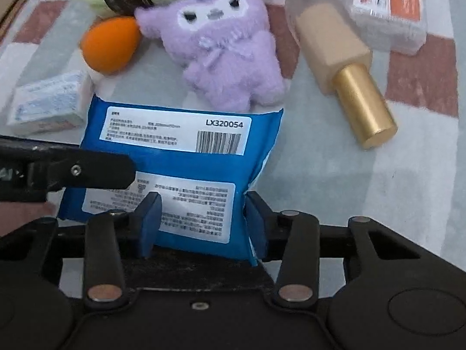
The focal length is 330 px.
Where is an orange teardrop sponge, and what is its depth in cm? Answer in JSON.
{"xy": [110, 43], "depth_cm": 23.3}
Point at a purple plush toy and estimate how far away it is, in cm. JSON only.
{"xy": [225, 43], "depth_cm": 19.2}
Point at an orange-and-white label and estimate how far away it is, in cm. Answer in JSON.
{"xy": [386, 0], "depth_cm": 17.6}
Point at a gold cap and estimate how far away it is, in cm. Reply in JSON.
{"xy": [366, 107], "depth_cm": 16.1}
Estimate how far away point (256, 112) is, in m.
0.202
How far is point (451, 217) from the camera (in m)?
0.138
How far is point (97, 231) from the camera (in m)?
0.083
